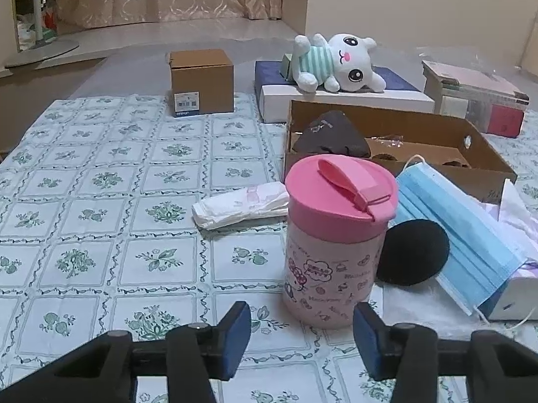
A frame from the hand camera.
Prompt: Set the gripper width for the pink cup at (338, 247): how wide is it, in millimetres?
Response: 80 millimetres

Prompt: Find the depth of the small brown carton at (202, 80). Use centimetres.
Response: 65.8 centimetres

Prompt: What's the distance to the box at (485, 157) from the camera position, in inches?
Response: 22.2 inches

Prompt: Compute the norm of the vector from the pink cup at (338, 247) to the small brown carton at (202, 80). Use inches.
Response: 20.8 inches

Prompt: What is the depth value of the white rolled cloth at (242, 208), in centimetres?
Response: 42.6 centimetres

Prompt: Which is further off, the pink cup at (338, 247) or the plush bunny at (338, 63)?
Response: the plush bunny

